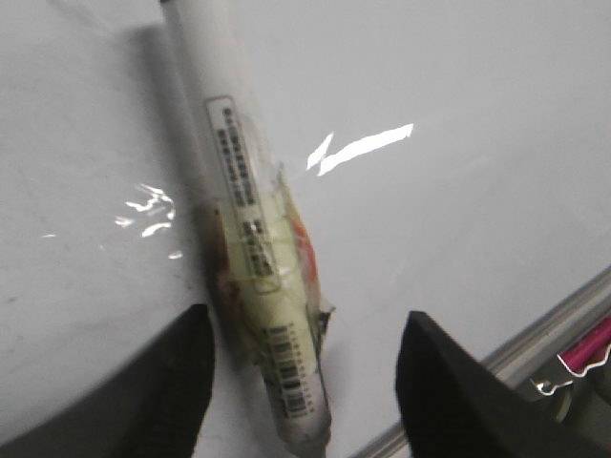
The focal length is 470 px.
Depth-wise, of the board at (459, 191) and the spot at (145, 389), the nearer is the spot at (145, 389).
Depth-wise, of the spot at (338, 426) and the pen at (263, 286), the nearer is the pen at (263, 286).
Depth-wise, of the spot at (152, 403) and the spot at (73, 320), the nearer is the spot at (152, 403).
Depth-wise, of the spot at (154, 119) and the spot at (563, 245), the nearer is the spot at (154, 119).
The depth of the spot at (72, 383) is 10.0 centimeters.
